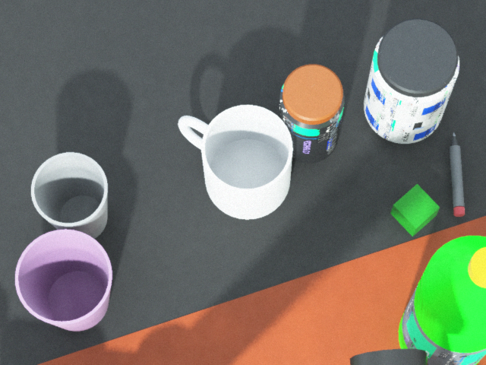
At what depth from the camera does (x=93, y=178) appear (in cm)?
144.5

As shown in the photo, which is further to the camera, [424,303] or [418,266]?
[418,266]

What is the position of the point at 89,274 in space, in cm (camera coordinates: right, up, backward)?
(-15.4, -9.3, -148.0)

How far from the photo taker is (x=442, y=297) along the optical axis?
3.993ft

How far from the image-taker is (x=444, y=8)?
1560mm

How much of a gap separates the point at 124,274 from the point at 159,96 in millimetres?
193

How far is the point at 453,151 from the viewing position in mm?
1505

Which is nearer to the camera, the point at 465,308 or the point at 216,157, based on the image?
the point at 465,308

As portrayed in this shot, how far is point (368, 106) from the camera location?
4.880 ft

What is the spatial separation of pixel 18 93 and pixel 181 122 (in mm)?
199

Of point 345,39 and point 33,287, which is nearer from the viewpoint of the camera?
point 33,287

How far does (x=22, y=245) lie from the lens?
149.3 cm

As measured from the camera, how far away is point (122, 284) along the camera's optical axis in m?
1.481

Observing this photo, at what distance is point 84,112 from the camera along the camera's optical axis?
1532 mm

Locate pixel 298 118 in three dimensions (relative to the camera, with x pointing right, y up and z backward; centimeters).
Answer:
(5.3, 6.1, -138.6)

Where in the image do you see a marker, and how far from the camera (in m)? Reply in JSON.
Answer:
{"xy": [456, 178], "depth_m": 1.497}

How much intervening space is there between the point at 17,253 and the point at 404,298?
39.4 cm

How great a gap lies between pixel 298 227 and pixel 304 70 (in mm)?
183

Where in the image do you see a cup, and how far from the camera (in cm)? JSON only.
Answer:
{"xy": [64, 280], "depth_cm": 147.9}
